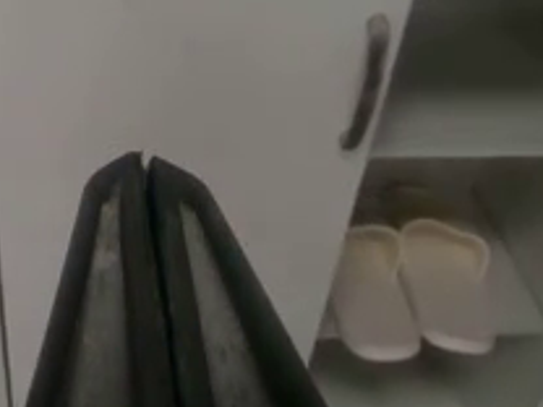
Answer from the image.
[INFO] pixel of the cabinet: [155, 30]
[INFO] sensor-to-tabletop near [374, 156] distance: not in the image
[INFO] point-to-point distance the point at [272, 225]–the point at [14, 204]: 161 mm
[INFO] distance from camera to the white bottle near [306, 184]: white bottle not visible
